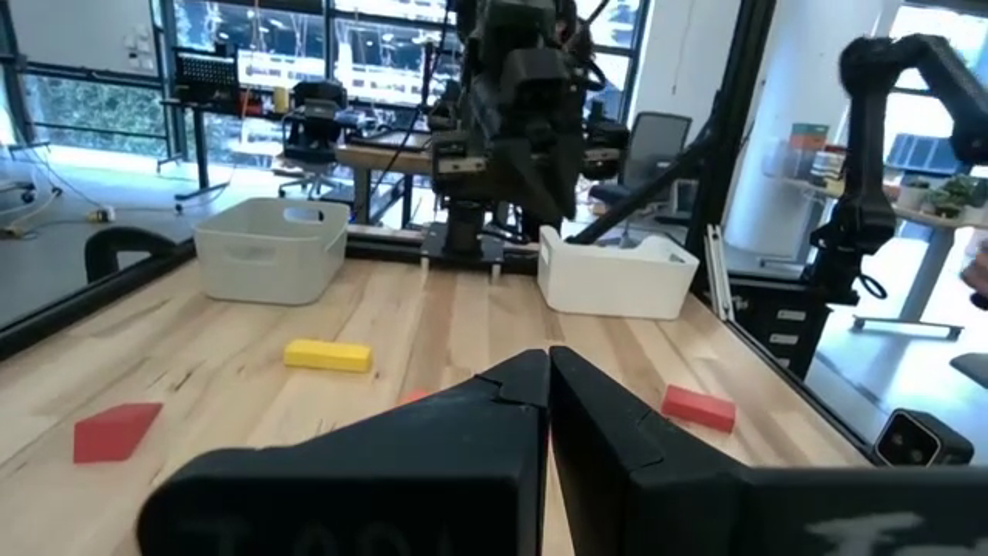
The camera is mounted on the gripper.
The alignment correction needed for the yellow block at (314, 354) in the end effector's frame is 0.178 meters to the left and 0.159 meters down.
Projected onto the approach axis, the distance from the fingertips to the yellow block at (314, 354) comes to 0.304 meters.
